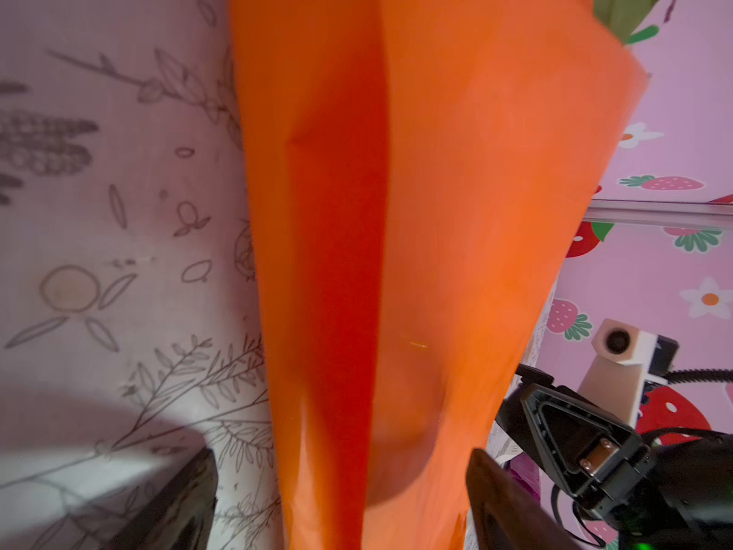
the spot at pixel (688, 341) z distance from camera = 55.3cm.
point-to-point distance the spot at pixel (99, 358)–the spot at pixel (677, 219) = 77.5cm.
the spot at pixel (540, 349) depth beyond the spot at pixel (58, 386) = 61.4cm.
the spot at pixel (54, 449) camera distance = 6.0cm.
dist the spot at pixel (54, 449) to the spot at pixel (73, 529) = 2.2cm.
Euclidean the spot at pixel (540, 349)–the spot at pixel (688, 341) = 21.4cm.
camera depth of the spot at pixel (677, 219) = 56.5cm.
the spot at pixel (73, 529) depth estimate = 6.5cm.
